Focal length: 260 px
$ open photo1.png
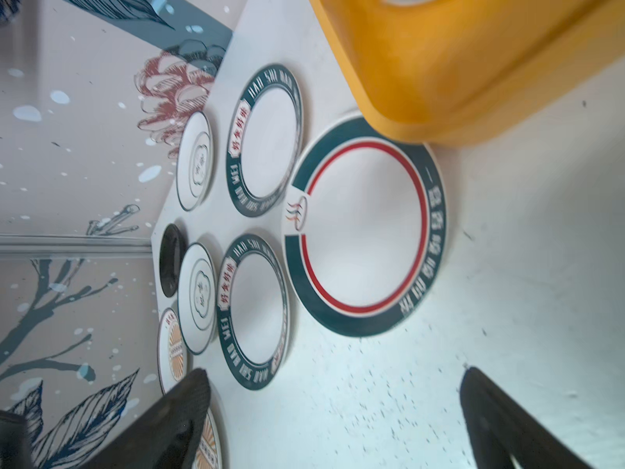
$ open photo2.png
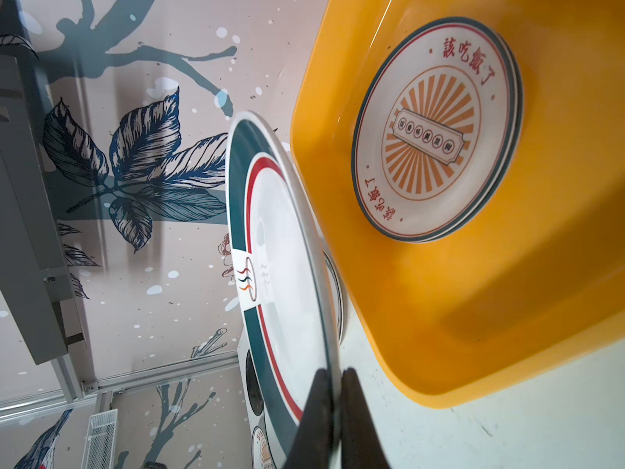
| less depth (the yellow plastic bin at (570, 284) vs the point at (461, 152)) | the yellow plastic bin at (570, 284) |
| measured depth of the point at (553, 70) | 16.0 cm |
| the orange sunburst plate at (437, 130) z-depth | 22.4 cm |
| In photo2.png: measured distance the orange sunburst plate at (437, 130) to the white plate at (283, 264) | 17.5 cm |
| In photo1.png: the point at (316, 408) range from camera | 26.9 cm |
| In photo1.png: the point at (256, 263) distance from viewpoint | 35.6 cm |
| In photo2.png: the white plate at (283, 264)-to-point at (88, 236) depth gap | 36.2 cm |
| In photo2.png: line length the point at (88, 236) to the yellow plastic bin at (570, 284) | 69.3 cm |
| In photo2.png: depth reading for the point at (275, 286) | 19.1 cm |
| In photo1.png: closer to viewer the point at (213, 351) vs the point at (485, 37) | the point at (485, 37) |
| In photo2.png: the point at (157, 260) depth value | 62.1 cm |
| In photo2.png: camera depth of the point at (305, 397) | 15.2 cm |
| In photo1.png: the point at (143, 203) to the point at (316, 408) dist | 67.8 cm |
